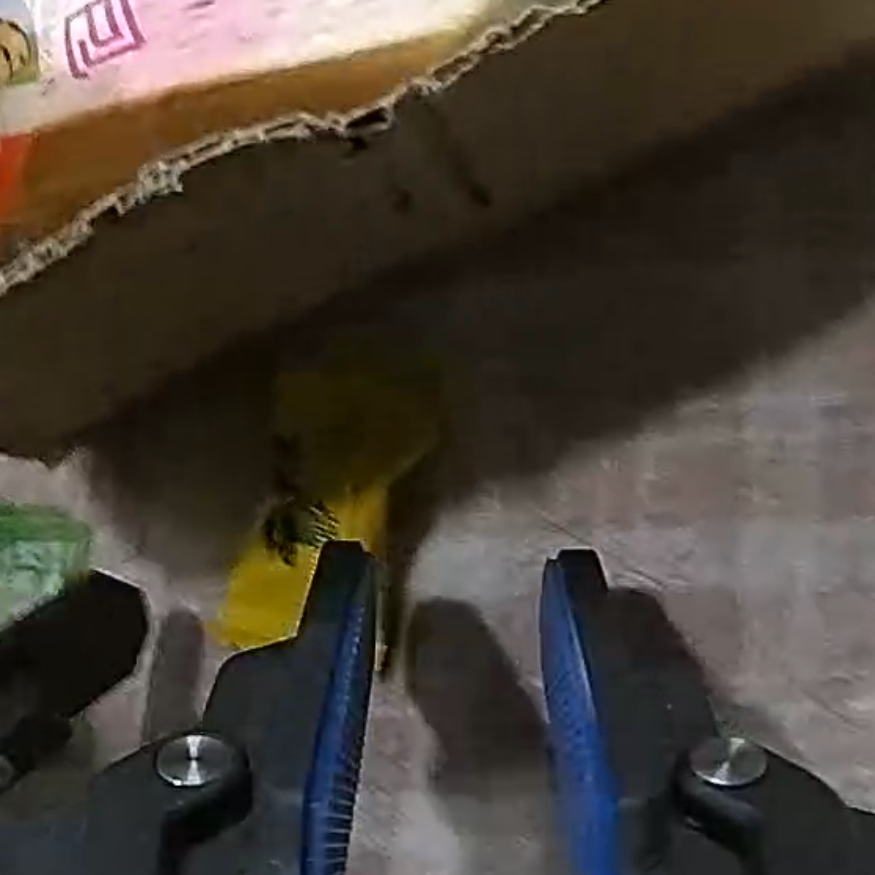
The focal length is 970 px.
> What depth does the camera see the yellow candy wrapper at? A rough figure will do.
14cm
